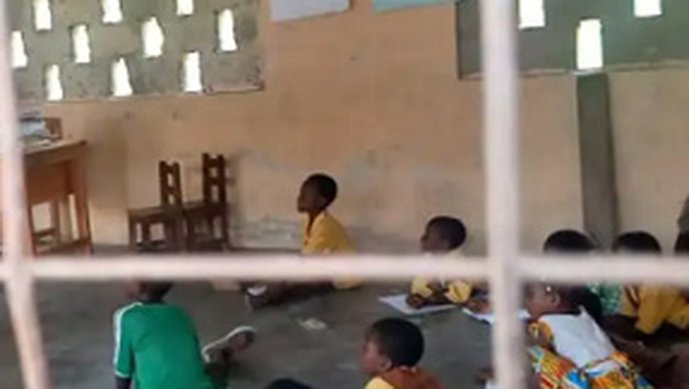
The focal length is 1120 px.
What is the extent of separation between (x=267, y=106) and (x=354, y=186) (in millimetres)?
586

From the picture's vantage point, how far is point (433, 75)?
5.20 metres

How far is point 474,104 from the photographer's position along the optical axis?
513 centimetres

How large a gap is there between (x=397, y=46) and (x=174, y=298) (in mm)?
1543

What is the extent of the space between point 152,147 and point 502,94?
5.29 metres

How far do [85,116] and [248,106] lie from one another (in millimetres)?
960

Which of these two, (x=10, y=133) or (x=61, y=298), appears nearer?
(x=10, y=133)

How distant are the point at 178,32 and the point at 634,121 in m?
2.21

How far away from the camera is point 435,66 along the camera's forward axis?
5.19m

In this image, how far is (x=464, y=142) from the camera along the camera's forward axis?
17.1 feet

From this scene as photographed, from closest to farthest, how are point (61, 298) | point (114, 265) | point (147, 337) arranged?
1. point (114, 265)
2. point (147, 337)
3. point (61, 298)

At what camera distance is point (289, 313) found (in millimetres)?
4658

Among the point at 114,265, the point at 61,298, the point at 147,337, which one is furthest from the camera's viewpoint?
the point at 61,298

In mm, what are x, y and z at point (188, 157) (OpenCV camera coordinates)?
(-803, -193, 5733)

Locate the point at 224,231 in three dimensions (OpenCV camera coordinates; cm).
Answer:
(-61, 19, 565)

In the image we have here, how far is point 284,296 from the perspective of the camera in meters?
4.86

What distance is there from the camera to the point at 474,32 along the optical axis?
16.9 feet

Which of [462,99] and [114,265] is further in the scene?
[462,99]

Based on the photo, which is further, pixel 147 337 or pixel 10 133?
pixel 147 337

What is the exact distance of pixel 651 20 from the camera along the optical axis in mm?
4789

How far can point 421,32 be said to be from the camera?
5.18m

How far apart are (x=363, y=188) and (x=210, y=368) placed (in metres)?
1.77

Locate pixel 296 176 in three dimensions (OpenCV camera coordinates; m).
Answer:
(-0.24, -0.09, 5.55)
